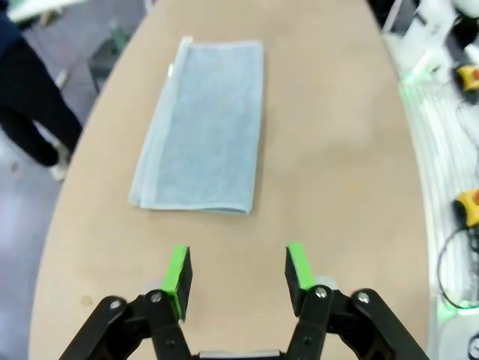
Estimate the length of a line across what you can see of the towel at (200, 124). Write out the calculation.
Actual size: about 18.2 cm
Edges: (151, 120), (260, 130)
Size in pixels = sqrt((260 - 151)^2 + (130 - 120)^2) = 109 px
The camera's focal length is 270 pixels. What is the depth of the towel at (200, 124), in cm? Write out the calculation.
Distance = focal length * actual size / size in pixels = 270 * 18.2 / 109 = 45.1 cm
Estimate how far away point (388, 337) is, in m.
0.07
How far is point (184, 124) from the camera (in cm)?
43.0
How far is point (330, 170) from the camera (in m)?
0.40
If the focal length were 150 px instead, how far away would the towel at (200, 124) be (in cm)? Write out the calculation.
Distance = focal length * actual size / size in pixels = 150 * 18.2 / 109 = 25.0 cm
